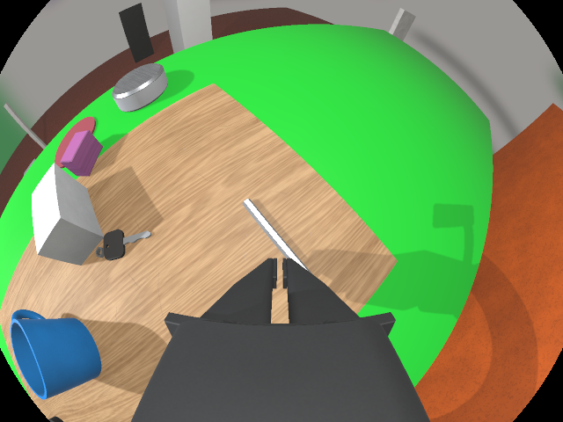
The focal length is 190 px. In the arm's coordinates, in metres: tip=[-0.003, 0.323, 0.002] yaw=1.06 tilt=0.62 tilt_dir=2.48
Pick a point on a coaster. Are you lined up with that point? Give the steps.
Coaster: at (80, 127)
Spot straight below the gripper: (276, 265)
Error right in the image ≈ -0.324 m
Error up in the image ≈ 0.175 m
Image right, in the arm's axes = (cos(yaw), sin(yaw)) = (cos(1.06), sin(1.06)) = (0.489, 0.872)
Image up, in the arm's axes = (-sin(yaw), cos(yaw)) = (-0.872, 0.489)
Move = error right * image right + error up * image up = -0.324 * (0.489, 0.872) + 0.175 * (-0.872, 0.489) = (-0.311, -0.197) m
Goal = tip + move = (-0.003, 0.323) + (-0.311, -0.197) = (-0.314, 0.126) m
Length of the move = sqrt((-0.311)^2 + (-0.197)^2) = 0.368 m
Lined up (within 0.02 m)? 0.368 >= 0.02, so no
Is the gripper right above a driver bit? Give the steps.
Driver bit: at (271, 232)
Spot straight below the gripper: (276, 265)
Error right in the image ≈ -0.004 m
Error up in the image ≈ 0.025 m
Image right, in the arm's axes = (cos(yaw), sin(yaw)) = (cos(1.06), sin(1.06)) = (0.489, 0.872)
Image up, in the arm's axes = (-sin(yaw), cos(yaw)) = (-0.872, 0.489)
Move = error right * image right + error up * image up = -0.004 * (0.489, 0.872) + 0.025 * (-0.872, 0.489) = (-0.024, 0.009) m
Goal = tip + move = (-0.003, 0.323) + (-0.024, 0.009) = (-0.027, 0.332) m
Length of the move = sqrt((-0.024)^2 + 0.009^2) = 0.026 m
Lined up (within 0.02 m)? 0.026 >= 0.02, so no
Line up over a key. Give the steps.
Key: at (119, 243)
Spot straight below the gripper: (276, 265)
Error right in the image ≈ -0.145 m
Error up in the image ≈ 0.007 m
Image right, in the arm's axes = (cos(yaw), sin(yaw)) = (cos(1.06), sin(1.06)) = (0.489, 0.872)
Image up, in the arm's axes = (-sin(yaw), cos(yaw)) = (-0.872, 0.489)
Move = error right * image right + error up * image up = -0.145 * (0.489, 0.872) + 0.007 * (-0.872, 0.489) = (-0.077, -0.123) m
Goal = tip + move = (-0.003, 0.323) + (-0.077, -0.123) = (-0.080, 0.200) m
Length of the move = sqrt((-0.077)^2 + (-0.123)^2) = 0.145 m
Lined up already (within 0.02 m)? 0.145 >= 0.02, so no
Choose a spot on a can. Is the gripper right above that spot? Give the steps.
Can: at (140, 87)
Spot straight below the gripper: (276, 265)
Error right in the image ≈ -0.181 m
Error up in the image ≈ 0.193 m
Image right, in the arm's axes = (cos(yaw), sin(yaw)) = (cos(1.06), sin(1.06)) = (0.489, 0.872)
Image up, in the arm's axes = (-sin(yaw), cos(yaw)) = (-0.872, 0.489)
Move = error right * image right + error up * image up = -0.181 * (0.489, 0.872) + 0.193 * (-0.872, 0.489) = (-0.257, -0.063) m
Goal = tip + move = (-0.003, 0.323) + (-0.257, -0.063) = (-0.260, 0.260) m
Length of the move = sqrt((-0.257)^2 + (-0.063)^2) = 0.265 m
Lined up (within 0.02 m)? 0.265 >= 0.02, so no
